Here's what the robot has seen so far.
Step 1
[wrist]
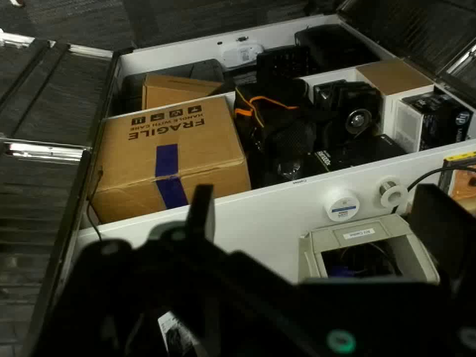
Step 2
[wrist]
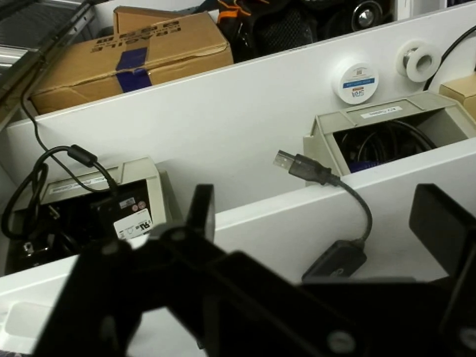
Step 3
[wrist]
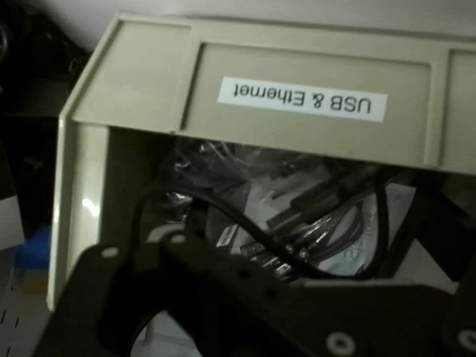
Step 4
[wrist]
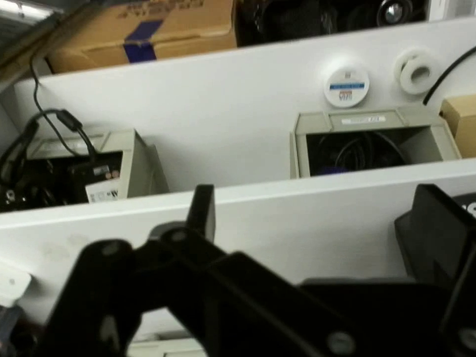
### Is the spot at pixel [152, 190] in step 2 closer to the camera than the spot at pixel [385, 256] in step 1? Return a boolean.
true

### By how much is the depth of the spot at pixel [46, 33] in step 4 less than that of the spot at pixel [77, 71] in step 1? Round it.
53 cm

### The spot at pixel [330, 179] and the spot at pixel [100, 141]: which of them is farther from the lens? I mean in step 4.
the spot at pixel [100, 141]

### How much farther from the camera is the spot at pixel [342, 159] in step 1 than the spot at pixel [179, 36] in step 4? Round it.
19 cm

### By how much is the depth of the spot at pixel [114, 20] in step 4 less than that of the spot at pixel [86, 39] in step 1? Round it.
65 cm

